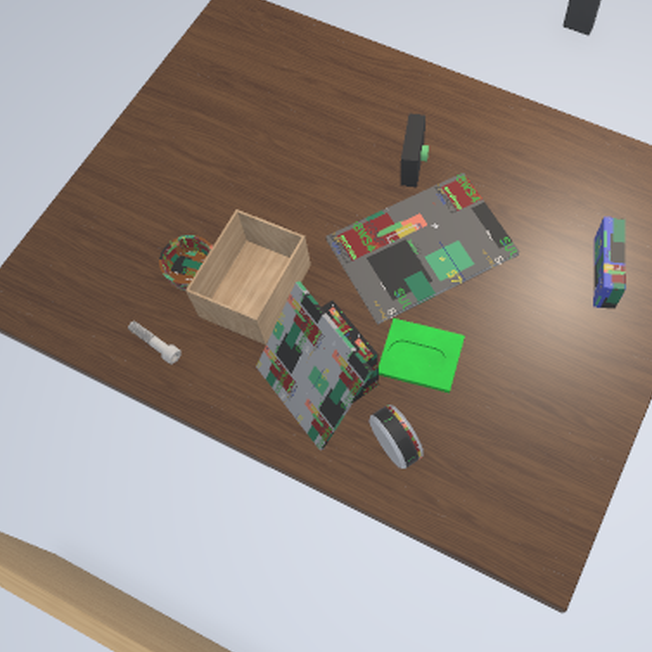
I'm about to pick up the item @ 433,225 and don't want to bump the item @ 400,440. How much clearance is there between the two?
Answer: Around 14.9cm.
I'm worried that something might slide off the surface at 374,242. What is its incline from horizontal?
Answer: Around 0°.
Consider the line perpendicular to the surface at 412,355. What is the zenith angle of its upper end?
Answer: Around 1°.
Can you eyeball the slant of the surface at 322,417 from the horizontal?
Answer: Around 58°.
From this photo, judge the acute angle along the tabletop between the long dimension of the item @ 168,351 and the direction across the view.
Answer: Around 39°.
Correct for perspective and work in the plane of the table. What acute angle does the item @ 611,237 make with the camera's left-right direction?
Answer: Around 82°.
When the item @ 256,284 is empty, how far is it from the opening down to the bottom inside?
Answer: Around 7.8cm.
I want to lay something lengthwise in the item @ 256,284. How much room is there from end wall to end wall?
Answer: Around 14.1cm.
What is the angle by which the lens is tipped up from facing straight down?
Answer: Around 27°.
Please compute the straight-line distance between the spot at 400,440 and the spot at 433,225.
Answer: Around 38.3cm.
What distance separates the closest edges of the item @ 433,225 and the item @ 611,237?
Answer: Around 11.4cm.
